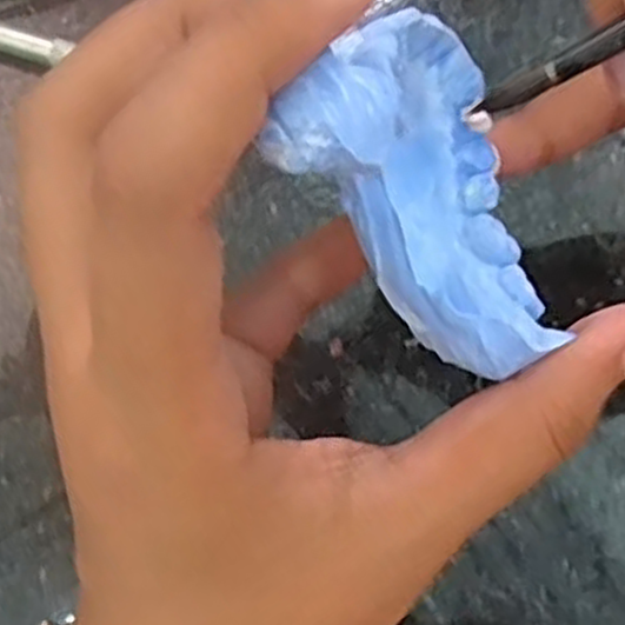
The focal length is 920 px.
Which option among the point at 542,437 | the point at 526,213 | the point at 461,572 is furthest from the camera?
the point at 526,213

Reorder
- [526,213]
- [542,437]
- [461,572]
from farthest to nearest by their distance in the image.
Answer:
[526,213], [461,572], [542,437]

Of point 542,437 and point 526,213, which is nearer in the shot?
point 542,437

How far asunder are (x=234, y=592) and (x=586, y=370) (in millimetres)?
67

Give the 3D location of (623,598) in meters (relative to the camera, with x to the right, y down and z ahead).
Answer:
(0.078, 0.073, 0.241)

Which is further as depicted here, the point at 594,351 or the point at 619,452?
the point at 619,452

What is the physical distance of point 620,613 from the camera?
9.43 inches

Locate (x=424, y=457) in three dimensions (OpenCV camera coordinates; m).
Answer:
(0.019, 0.024, 0.156)

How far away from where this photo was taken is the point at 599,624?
238 mm

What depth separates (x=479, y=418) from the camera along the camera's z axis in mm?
157

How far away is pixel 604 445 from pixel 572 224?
63mm

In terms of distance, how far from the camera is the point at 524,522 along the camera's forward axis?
24.4cm

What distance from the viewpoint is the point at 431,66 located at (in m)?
0.169

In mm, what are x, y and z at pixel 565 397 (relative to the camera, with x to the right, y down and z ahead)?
(41, 14, 155)

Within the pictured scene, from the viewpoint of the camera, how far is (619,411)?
10.07 inches

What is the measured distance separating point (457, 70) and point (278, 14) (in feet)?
0.207

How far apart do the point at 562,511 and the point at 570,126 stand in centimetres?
10.5

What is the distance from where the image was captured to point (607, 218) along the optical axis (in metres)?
0.273

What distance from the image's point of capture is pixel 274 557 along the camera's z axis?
14.8 centimetres

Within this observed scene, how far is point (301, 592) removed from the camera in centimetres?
15.0

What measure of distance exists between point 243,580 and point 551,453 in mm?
55

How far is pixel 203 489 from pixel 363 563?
0.032 metres

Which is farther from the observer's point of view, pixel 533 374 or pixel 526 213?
pixel 526 213
